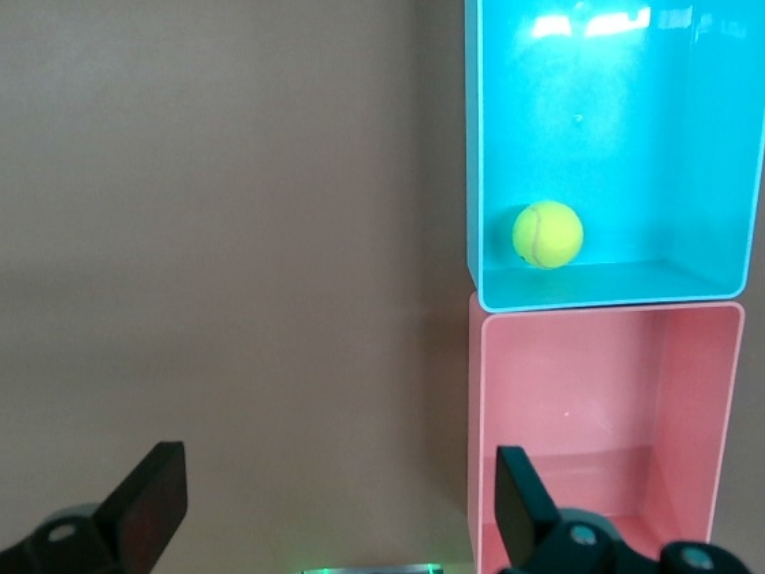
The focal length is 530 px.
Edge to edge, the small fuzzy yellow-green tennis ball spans 6 cm.
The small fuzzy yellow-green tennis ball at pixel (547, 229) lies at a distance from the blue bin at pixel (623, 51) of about 19 cm.
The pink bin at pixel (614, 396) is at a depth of 60 cm.
